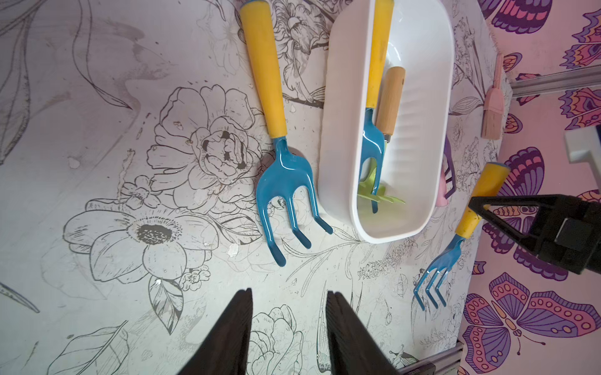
Suppose the yellow handle at [255, 14] and the wooden handle at [393, 83] swapped positions. From the camera's view, which side of the wooden handle at [393, 83] would the yellow handle at [255, 14] sit on, right or left?
right
From the viewpoint of someone facing the lens, which side is the yellow handle at [255, 14] on when compared to the wooden handle at [393, 83], left or right?
right
If the wooden handle at [393, 83] were put where the yellow handle at [255, 14] is and the yellow handle at [255, 14] where the wooden handle at [393, 83] is, would the yellow handle at [255, 14] be moving away from the camera?
yes
A rangefinder aimed at the yellow handle at [255, 14] accidentally measured the wooden handle at [393, 83] instead. Is the resulting reading for the yellow handle at [255, 14] too high or too low?
too high
